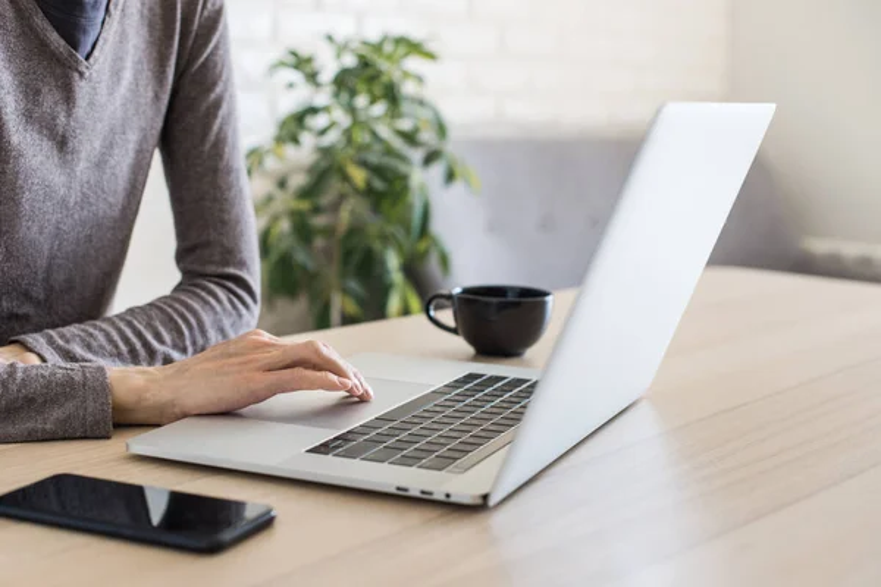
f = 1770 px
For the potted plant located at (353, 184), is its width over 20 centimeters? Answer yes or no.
Yes.
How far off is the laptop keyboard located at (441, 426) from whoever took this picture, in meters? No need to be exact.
Approximately 1.19 meters.
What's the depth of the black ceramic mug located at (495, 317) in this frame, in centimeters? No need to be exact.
Approximately 146 centimeters.
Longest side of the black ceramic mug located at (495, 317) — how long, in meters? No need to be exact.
Approximately 0.10 meters.
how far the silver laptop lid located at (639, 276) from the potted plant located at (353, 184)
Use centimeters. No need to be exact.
Approximately 181 centimeters.
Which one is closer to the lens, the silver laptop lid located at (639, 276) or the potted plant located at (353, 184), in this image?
The silver laptop lid.
